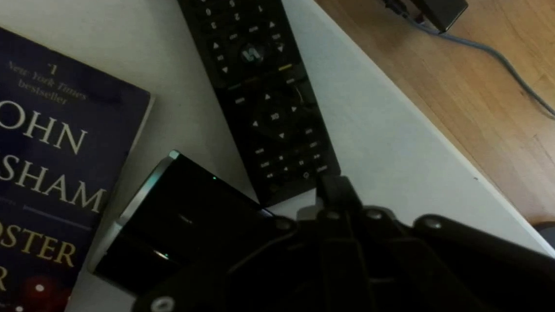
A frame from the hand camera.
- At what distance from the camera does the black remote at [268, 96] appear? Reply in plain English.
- It's 208 mm away.
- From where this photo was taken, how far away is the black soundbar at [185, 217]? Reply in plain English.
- Roughly 169 mm.
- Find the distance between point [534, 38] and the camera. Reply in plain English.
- Roughly 947 mm.
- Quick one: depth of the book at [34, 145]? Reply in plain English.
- Approximately 189 mm.
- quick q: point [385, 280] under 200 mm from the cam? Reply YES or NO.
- YES
